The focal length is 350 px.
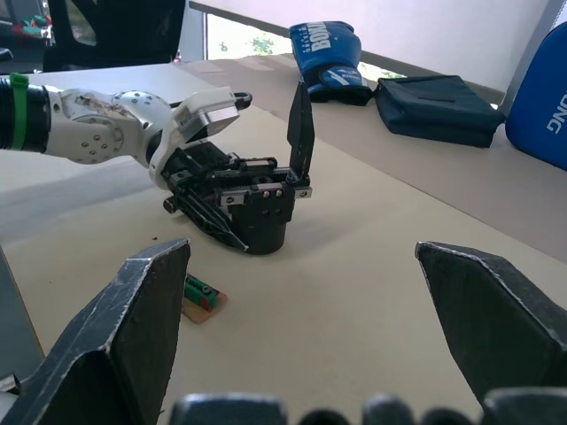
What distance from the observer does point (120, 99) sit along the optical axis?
0.318 metres

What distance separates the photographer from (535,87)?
1.703 ft

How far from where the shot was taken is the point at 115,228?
11.58 inches

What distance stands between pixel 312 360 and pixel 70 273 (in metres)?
0.182

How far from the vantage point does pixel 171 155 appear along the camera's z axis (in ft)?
0.937

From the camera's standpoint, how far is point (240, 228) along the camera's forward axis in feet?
0.890

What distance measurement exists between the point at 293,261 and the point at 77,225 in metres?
0.186

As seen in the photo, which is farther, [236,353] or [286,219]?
[286,219]

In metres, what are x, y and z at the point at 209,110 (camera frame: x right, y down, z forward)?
(-0.056, -0.075, 0.257)

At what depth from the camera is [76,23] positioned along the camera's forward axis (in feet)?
4.148

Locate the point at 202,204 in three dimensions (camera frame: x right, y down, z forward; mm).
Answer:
(-67, -5, 281)

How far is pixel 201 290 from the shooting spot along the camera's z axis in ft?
0.742

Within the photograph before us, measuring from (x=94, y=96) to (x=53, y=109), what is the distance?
0.036 m

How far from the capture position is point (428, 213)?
370mm

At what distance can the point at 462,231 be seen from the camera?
0.348 m

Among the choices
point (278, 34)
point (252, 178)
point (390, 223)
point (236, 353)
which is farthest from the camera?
point (278, 34)

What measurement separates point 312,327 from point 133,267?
17.7cm

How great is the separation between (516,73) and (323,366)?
81.1 centimetres

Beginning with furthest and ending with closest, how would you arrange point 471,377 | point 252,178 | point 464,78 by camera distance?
point 464,78 → point 252,178 → point 471,377

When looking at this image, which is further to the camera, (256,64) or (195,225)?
(256,64)

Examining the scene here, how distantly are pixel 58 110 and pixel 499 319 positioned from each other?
330 millimetres

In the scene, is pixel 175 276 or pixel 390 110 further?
pixel 390 110

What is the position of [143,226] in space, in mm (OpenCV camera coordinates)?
(-123, 13, 300)
